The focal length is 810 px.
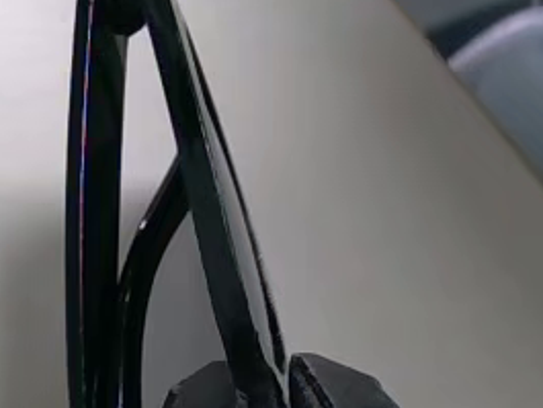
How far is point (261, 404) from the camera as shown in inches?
3.20

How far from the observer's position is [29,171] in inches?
5.69

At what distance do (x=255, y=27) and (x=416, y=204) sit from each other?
0.050 meters

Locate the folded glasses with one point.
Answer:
(126,181)

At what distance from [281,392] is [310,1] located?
0.113m

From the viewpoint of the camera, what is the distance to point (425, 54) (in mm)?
176

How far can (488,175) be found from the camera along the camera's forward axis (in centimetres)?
16.2

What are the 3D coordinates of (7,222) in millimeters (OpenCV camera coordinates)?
(-46, 3, 138)

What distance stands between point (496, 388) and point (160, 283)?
0.194ft

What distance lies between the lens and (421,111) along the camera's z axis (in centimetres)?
16.8

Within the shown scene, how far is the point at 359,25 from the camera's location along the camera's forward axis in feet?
0.582

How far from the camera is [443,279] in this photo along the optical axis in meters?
0.148

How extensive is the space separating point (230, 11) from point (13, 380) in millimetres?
90

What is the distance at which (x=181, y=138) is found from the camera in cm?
10.3

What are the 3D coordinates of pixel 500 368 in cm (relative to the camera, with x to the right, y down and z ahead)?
(3.9, 2.8, 14.0)
